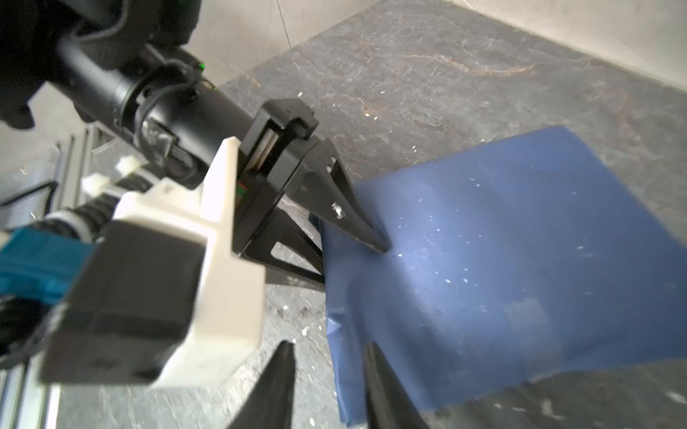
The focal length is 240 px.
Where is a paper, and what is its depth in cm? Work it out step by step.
Location: (501, 260)
Edges: (475, 146), (523, 380)
Apparent size = sqrt((523 - 475)^2 + (380 - 146)^2) = 239 px
Real size ≈ 14.6 cm
Distance from the camera = focal length * real size / apparent size = 240 * 14.6 / 239 = 14.7 cm
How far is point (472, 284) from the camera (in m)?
0.14
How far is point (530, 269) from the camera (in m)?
0.14
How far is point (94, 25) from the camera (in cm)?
9.9
